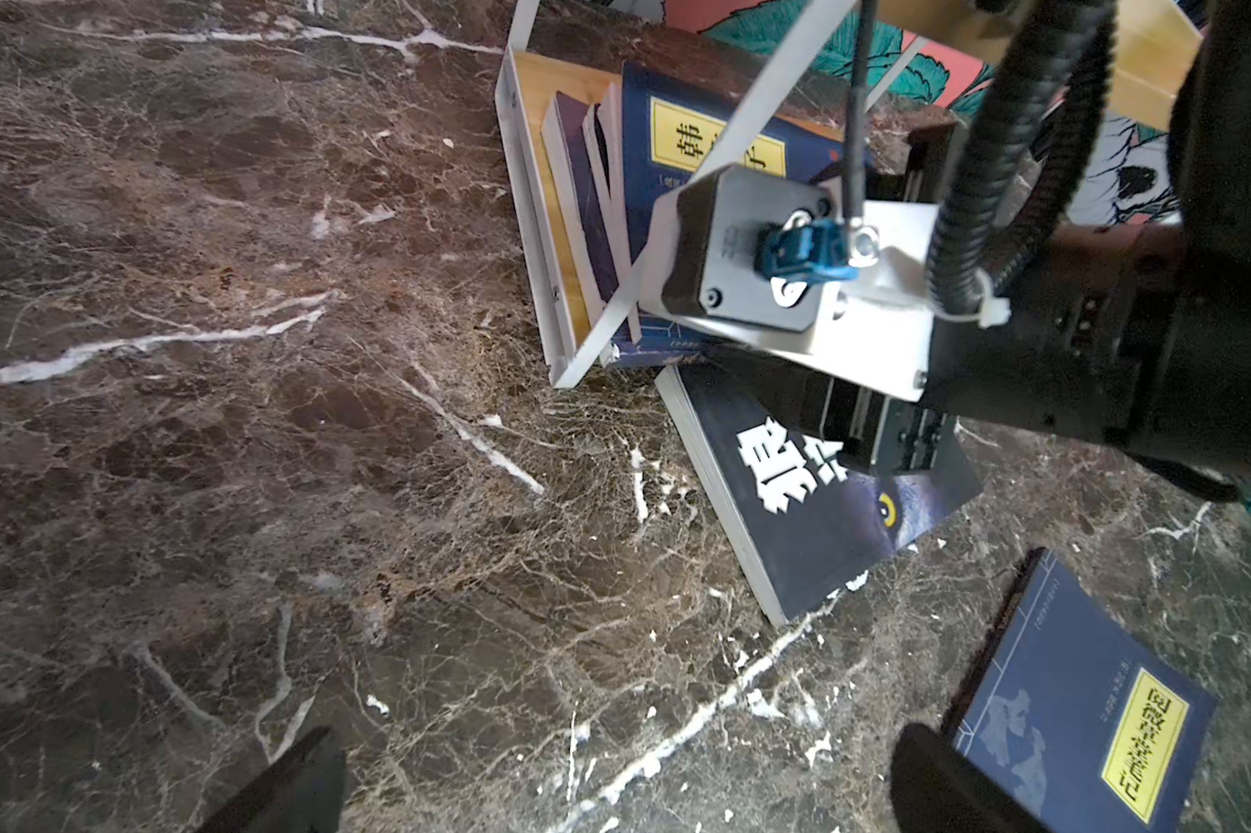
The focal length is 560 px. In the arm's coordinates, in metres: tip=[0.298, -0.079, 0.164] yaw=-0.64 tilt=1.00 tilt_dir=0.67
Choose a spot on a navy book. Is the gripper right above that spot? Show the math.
Navy book: at (1085, 719)
Where the gripper would land: (462, 757)
Offset right in the picture ~ 0.373 m
Offset up in the picture ~ 0.015 m
Picture right, in the arm's axes = (cos(yaw), sin(yaw)) = (cos(-0.64), sin(-0.64)) = (0.802, -0.597)
Picture up, in the arm's axes = (-sin(yaw), cos(yaw)) = (0.597, 0.802)
Move = offset right * picture right + offset up * picture up = 0.373 * (0.802, -0.597) + 0.015 * (0.597, 0.802) = (0.308, -0.211) m
New position = tip + move = (0.298, -0.079) + (0.308, -0.211) = (0.606, -0.290) m
Length of the move = sqrt(0.308**2 + (-0.211)**2) = 0.373 m
Lined up (within 0.02 m)? 0.373 >= 0.02, so no
